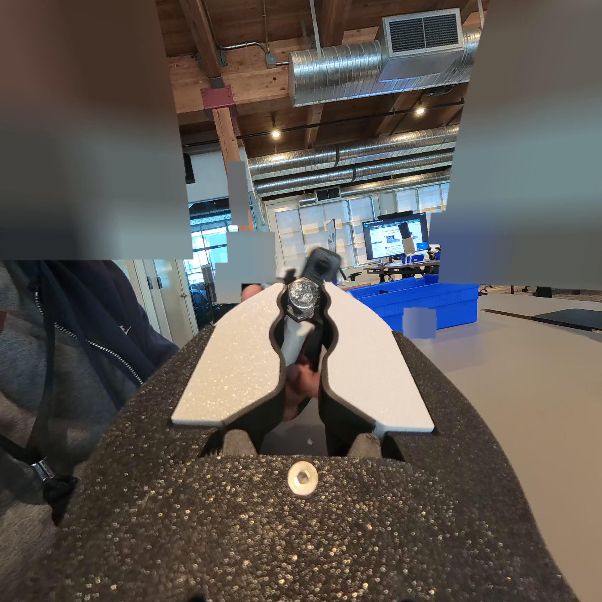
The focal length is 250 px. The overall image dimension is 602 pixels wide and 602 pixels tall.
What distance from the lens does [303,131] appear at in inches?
178.46

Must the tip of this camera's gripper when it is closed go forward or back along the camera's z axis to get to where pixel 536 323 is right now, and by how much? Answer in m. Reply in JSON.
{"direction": "forward", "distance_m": 0.342}

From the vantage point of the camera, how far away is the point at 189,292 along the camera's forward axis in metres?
4.205

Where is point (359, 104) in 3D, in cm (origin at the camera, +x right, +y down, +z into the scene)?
(92.3, -310.6, 398.7)

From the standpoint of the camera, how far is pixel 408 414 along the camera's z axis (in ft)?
0.218

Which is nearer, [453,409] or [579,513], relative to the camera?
[453,409]

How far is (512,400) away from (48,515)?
428mm

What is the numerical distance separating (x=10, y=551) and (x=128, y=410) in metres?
0.212

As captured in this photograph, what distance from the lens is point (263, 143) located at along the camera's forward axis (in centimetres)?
468.9

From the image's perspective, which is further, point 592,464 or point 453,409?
point 592,464

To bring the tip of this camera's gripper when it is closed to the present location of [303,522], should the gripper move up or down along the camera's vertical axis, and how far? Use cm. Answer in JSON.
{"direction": "down", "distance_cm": 4.7}

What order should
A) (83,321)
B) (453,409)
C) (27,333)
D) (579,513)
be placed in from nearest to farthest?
(453,409) → (579,513) → (27,333) → (83,321)

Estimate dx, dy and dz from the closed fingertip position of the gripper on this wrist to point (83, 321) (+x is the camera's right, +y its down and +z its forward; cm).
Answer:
(-24.6, 3.2, 14.0)

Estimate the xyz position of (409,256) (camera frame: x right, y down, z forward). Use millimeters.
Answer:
(1644, -669, 3833)

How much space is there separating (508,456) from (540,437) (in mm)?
41

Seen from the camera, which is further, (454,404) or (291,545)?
(454,404)

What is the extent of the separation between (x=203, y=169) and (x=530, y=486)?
16.252ft

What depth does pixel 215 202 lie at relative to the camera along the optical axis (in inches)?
184.12

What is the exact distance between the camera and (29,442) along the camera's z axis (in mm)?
187

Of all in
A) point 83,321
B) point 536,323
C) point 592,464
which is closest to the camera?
point 592,464

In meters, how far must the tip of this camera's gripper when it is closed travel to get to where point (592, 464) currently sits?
0.255

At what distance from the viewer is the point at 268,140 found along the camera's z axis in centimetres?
460.6

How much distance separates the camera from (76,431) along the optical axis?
0.226 m

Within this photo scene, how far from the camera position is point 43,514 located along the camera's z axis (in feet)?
0.594

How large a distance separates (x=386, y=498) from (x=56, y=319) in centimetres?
33.3

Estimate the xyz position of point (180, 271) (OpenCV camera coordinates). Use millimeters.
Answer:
(-1979, -493, 4156)

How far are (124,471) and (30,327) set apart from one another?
0.270 m
